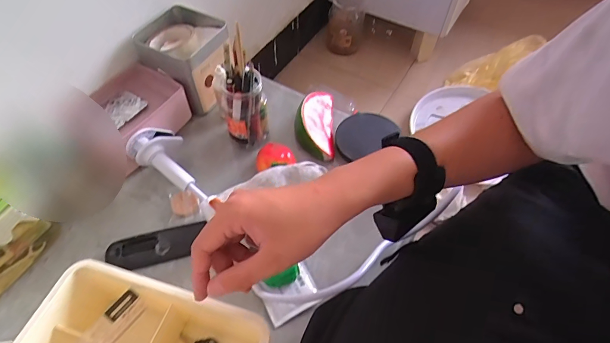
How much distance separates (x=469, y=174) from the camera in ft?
1.287

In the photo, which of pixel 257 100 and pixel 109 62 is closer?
pixel 257 100

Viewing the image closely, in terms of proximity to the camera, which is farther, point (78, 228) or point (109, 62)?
point (109, 62)

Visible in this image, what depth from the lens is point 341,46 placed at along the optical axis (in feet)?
3.664

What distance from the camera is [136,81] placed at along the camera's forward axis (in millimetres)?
634

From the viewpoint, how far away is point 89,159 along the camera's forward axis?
1.802 ft

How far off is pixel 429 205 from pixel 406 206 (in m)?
0.022

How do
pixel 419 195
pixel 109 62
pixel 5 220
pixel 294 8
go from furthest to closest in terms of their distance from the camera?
pixel 294 8, pixel 109 62, pixel 5 220, pixel 419 195

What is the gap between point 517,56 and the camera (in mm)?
961

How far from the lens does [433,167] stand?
1.149 feet

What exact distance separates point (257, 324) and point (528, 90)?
0.338 meters

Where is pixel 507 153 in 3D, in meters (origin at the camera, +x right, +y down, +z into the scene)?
(0.205, -0.018, 0.373)

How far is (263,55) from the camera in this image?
994 mm

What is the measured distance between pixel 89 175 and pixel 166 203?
11.9cm

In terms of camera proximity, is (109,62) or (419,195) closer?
(419,195)

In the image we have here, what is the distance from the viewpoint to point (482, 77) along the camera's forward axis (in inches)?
37.13

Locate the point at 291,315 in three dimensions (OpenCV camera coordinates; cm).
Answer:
(-1.8, 18.2, 46.5)

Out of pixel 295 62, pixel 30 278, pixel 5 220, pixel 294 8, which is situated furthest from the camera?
pixel 295 62

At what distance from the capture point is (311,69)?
3.847 ft

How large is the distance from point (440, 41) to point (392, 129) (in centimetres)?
53.1

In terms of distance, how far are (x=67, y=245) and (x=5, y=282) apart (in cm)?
7.9

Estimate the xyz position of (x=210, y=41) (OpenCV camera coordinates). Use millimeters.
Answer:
(-171, -236, 667)

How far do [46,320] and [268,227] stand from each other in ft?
0.898
